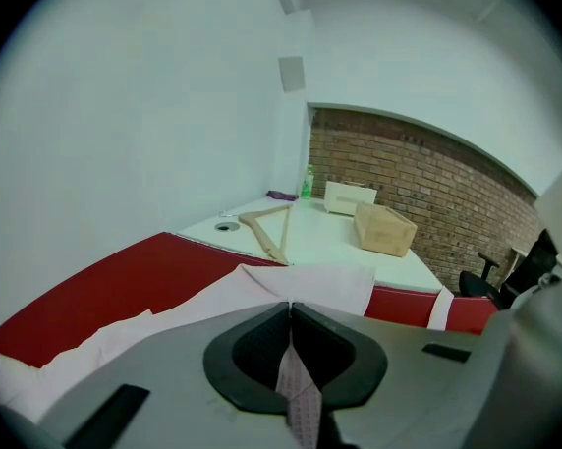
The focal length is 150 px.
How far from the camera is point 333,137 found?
3.245 feet

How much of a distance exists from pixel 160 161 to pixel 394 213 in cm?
63.4

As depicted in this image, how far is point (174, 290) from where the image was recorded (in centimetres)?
16.9

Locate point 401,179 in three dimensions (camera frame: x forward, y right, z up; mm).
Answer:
(913, 905, 354)

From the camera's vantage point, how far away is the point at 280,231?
38.3cm

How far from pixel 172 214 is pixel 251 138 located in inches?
18.93

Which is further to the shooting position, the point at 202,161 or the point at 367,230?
the point at 202,161

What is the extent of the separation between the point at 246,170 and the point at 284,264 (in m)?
0.52

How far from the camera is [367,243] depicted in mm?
306

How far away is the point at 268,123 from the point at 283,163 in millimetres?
266

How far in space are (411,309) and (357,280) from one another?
9.6 centimetres

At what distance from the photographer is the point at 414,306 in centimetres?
15.9

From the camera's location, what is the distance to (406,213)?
0.96 m

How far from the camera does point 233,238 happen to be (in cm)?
33.1

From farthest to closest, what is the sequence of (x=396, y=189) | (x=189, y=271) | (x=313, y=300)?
(x=396, y=189) > (x=189, y=271) > (x=313, y=300)

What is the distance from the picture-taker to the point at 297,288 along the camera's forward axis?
190 mm

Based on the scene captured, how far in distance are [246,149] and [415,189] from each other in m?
1.22

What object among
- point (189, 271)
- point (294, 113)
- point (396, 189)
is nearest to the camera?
point (189, 271)

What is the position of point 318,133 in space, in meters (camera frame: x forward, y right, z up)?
(1.013, 0.279, 0.697)

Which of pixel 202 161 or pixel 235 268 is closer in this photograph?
pixel 235 268

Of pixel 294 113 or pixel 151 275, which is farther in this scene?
pixel 294 113

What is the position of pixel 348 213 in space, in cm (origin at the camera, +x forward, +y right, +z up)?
(57.9, 27.7, 4.6)

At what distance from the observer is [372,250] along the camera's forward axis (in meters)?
0.31
